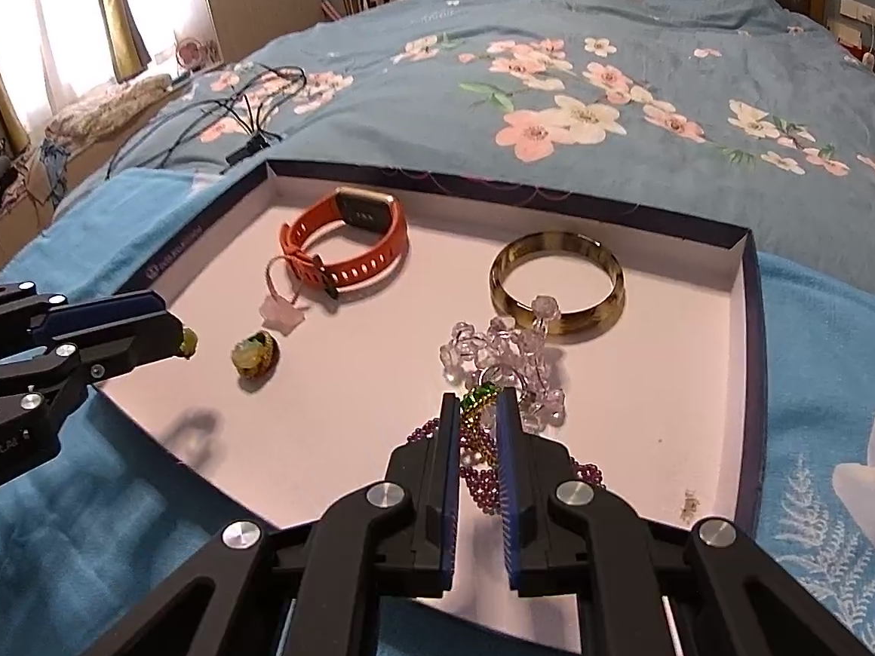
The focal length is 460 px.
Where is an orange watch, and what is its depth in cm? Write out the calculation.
Pixel: (357, 208)
Edges: (294, 274), (399, 203)
Size in the image = √((399 - 294)² + (274 - 203)²) = 127 px
Actual size ≈ 6.5 cm
Depth = focal length · actual size / size in the image = 460 · 6.5 / 127 = 23.5 cm
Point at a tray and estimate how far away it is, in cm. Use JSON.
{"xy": [667, 395], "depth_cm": 16.7}
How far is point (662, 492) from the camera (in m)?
0.139
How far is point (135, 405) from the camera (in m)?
0.181
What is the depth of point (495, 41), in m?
0.670
